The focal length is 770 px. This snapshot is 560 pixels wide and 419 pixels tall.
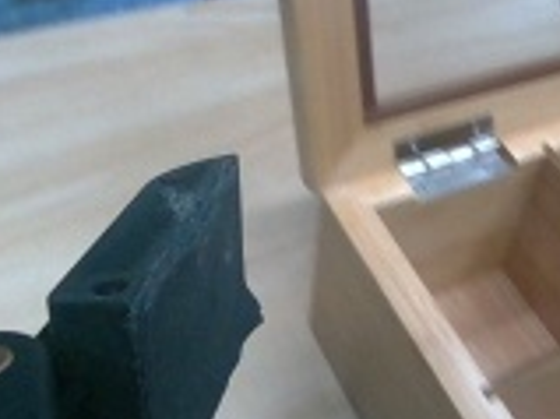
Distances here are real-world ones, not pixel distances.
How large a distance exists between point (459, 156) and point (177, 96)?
0.570 feet

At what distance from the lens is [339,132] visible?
23.2 centimetres

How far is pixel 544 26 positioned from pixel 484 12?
0.026 meters

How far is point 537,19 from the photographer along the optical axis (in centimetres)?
25.8

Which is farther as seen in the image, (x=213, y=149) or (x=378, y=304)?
(x=213, y=149)

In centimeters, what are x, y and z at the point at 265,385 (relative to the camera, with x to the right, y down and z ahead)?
(-0.4, 6.2, 27.5)

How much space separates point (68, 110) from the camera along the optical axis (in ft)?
1.212

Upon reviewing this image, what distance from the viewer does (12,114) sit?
0.367 m

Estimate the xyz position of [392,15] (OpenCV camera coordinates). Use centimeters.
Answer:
(3.5, -6.0, 23.2)

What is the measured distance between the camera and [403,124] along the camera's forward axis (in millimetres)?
239

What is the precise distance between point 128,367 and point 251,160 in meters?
0.278

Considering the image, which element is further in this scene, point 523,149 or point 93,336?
point 523,149

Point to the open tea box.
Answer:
(473,350)

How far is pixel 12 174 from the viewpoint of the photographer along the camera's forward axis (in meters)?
0.343

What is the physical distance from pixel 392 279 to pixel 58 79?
0.234 metres

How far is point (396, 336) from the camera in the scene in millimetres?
212

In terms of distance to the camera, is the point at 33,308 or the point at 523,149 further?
the point at 33,308

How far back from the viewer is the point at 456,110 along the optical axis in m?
0.244
